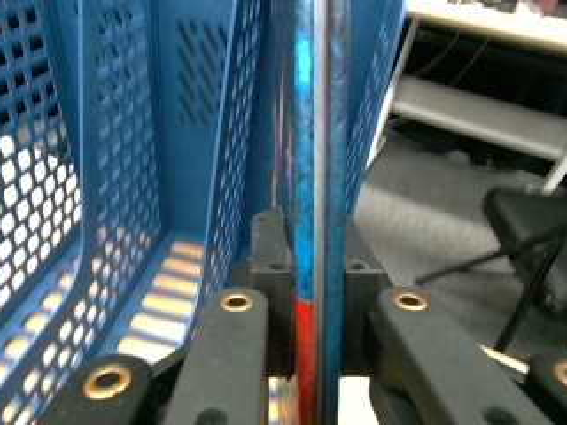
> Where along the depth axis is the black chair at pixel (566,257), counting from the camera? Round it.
83 cm
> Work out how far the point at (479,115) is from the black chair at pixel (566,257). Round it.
103 cm
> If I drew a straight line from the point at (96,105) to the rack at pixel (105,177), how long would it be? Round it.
6 cm
